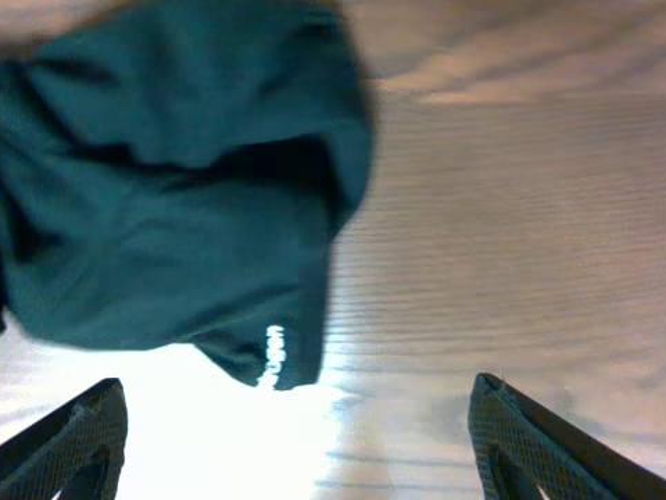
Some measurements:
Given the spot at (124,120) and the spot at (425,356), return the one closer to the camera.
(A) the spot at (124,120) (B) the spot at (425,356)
A
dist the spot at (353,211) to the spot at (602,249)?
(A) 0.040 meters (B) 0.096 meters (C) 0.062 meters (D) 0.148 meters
D
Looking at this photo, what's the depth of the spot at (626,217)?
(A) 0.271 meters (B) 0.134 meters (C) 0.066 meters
A
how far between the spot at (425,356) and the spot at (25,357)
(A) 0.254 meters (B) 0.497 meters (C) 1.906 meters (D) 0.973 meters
A
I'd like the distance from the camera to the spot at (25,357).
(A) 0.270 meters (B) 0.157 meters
A
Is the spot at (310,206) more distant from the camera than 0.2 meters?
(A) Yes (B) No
A
